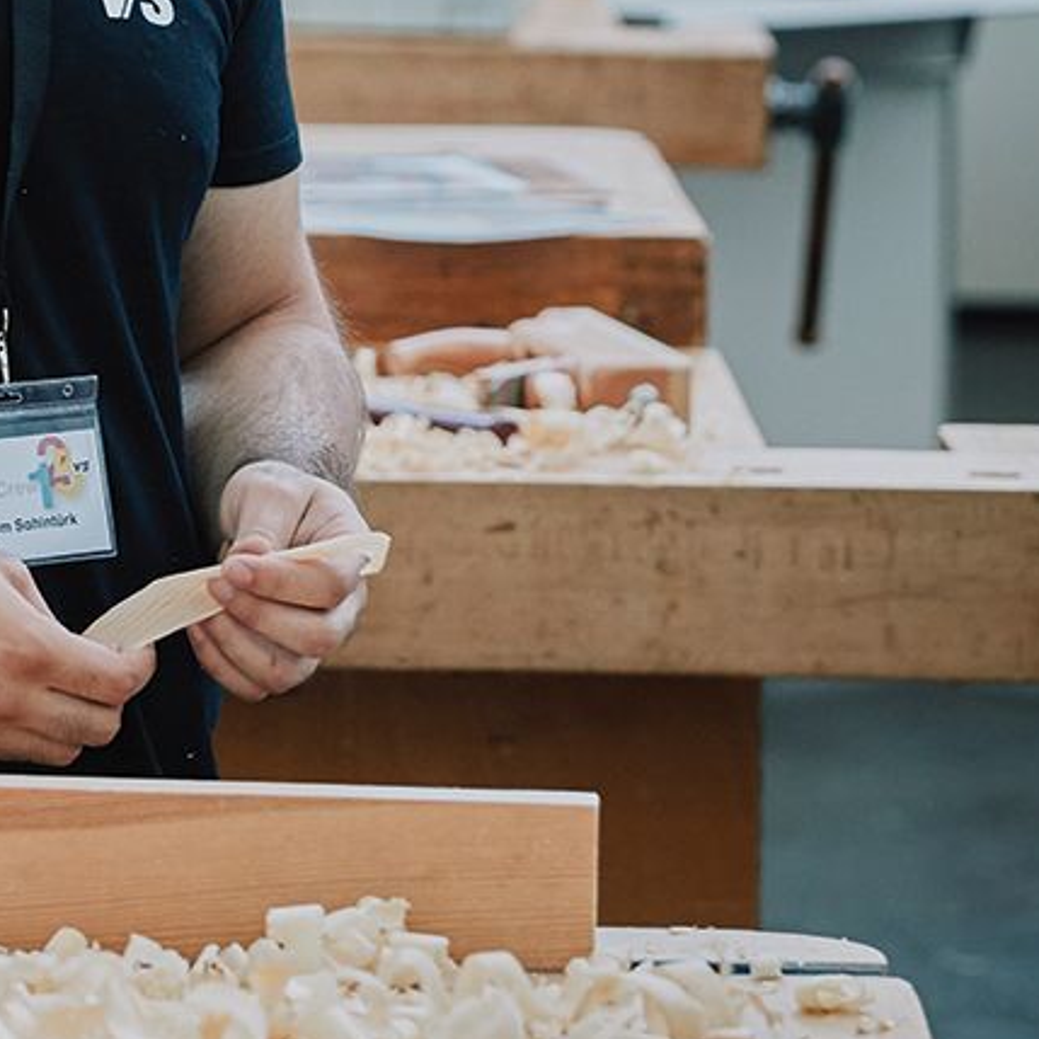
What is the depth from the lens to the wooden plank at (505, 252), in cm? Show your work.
Opposite edges: (307, 231), (708, 236)
Real span across the view ≈ 33.3 cm
Span in the image = √((708 - 307)² + (236 - 231)²) = 401 px
Focal length ≈ 4040 px
Distance = focal length × real span / span in the image = 4040 × 33.3 / 401 = 335.5 cm
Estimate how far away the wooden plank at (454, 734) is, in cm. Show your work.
Opposite edges: (222, 772), (762, 786)
Real span across the view ≈ 39.1 cm
Span in the image = √((762 - 222)² + (786 - 772)²) = 540 px
Distance = focal length × real span / span in the image = 4040 × 39.1 / 540 = 292.5 cm
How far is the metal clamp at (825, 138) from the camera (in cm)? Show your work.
Opposite edges: (813, 64), (811, 350)
Real span across the view ≈ 35.0 cm
Span in the image = √((813 - 811)² + (350 - 64)²) = 286 px
Distance = focal length × real span / span in the image = 4040 × 35.0 / 286 = 494.4 cm
